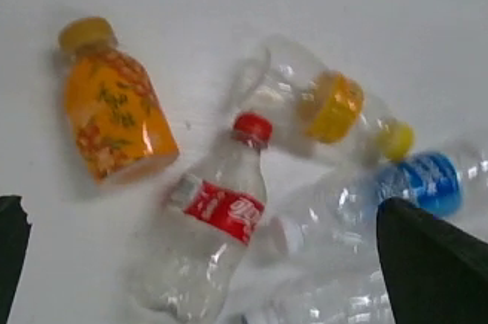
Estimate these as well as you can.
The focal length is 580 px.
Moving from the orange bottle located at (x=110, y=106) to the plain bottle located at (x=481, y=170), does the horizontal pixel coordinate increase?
yes
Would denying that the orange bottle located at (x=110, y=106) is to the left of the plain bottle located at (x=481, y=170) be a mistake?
yes
